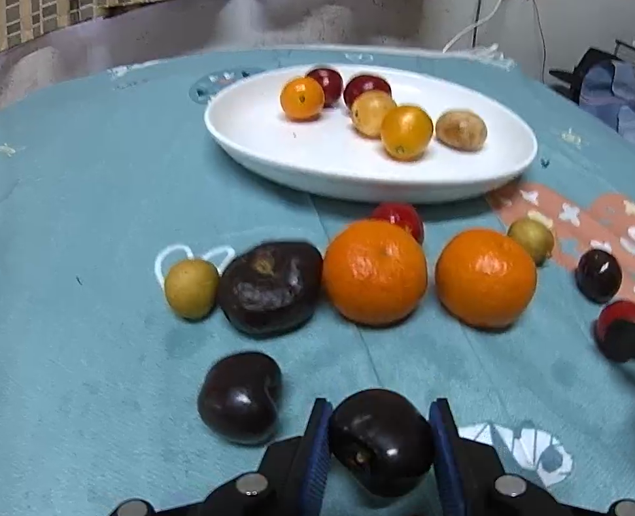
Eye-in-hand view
Guess how far pixel (x=595, y=348) is from the lens. Use a full sentence.
=> The distance from the camera to pixel (x=595, y=348) comes out to 0.16 m.
What depth does the camera see pixel (x=184, y=327) at? Use a full sentence.
=> The distance from the camera to pixel (x=184, y=327) comes out to 0.17 m.
Pixel (x=371, y=77) is how far from the camera? Use a full sentence.
=> Seen from the camera, pixel (x=371, y=77) lies at a depth of 0.33 m.
Pixel (x=371, y=77) to pixel (x=165, y=513), how far? Use a full sentence.
=> The 3D distance between pixel (x=371, y=77) and pixel (x=165, y=513) comes to 0.34 m.
